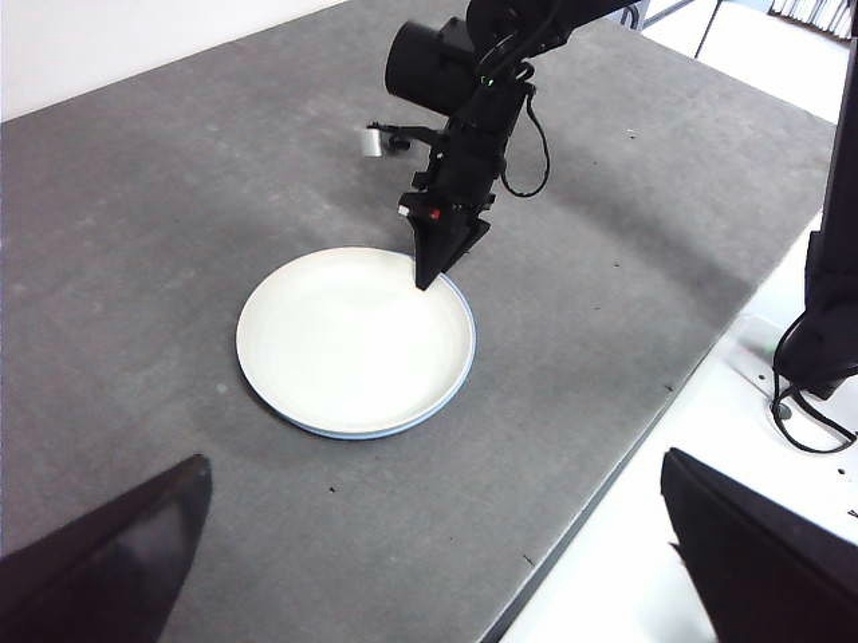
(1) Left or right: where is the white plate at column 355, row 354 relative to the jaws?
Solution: Left.
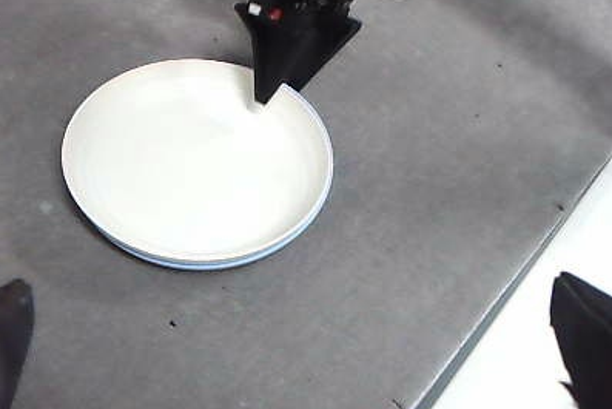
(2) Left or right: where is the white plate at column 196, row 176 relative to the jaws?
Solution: Left.
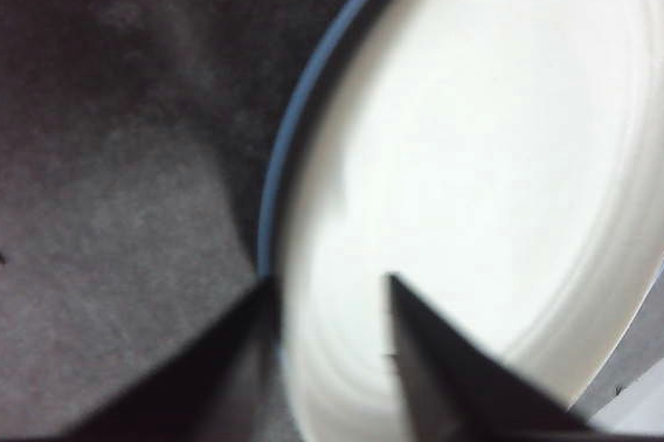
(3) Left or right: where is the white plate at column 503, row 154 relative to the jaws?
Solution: Right.
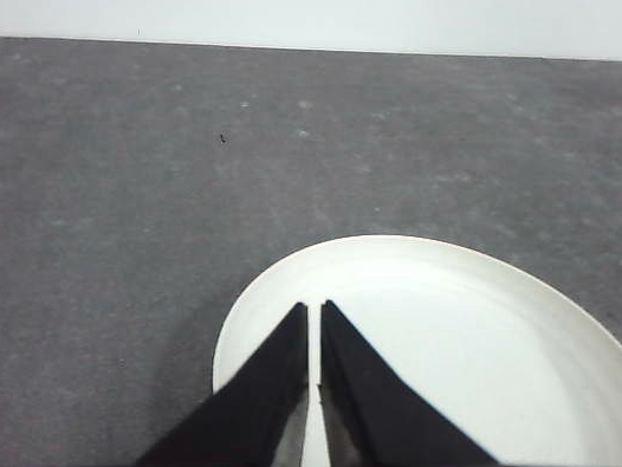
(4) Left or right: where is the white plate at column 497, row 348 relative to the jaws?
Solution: Right.
